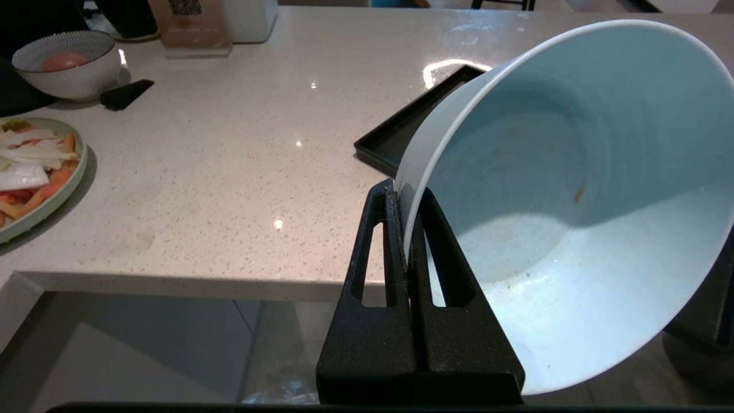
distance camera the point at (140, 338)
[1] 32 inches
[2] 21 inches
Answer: 2
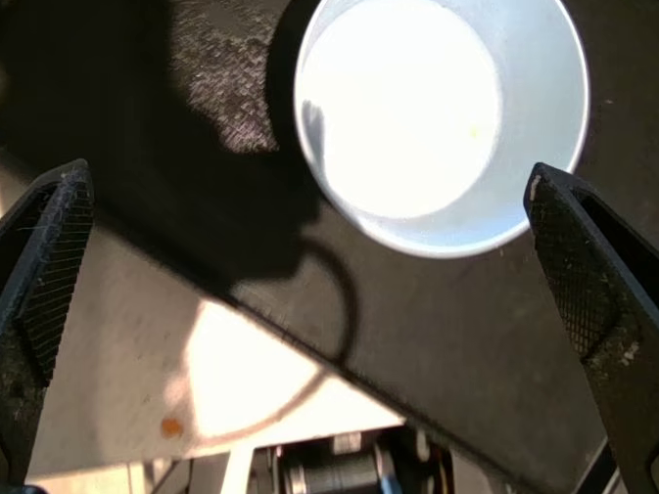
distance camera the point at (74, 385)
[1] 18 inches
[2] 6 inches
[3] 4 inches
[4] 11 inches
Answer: 4
